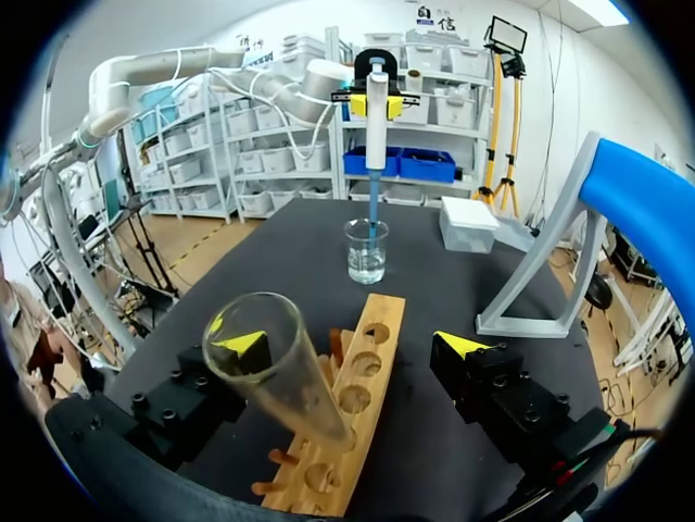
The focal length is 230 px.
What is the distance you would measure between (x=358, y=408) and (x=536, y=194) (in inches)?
102.83

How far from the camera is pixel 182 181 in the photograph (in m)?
2.32

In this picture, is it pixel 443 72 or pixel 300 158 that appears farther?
pixel 300 158

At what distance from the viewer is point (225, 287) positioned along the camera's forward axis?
13.89 inches

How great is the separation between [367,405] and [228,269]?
0.37 meters

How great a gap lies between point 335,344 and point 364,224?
0.20 m

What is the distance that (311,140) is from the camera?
2.12 m

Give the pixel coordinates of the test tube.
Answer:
(285, 375)

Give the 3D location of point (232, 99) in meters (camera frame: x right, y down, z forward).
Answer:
(-1.128, -1.459, 1.592)

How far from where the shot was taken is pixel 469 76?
1.08 meters

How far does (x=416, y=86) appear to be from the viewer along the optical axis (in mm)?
1156

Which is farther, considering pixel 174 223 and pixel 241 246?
pixel 174 223

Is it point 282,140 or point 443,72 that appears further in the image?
point 282,140

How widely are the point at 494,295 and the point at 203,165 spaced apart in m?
3.60

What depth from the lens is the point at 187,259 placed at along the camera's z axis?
181.8cm

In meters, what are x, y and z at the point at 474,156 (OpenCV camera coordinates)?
(1.144, -0.915, 1.794)

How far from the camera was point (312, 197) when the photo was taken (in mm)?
1973

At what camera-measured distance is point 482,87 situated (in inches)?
50.49
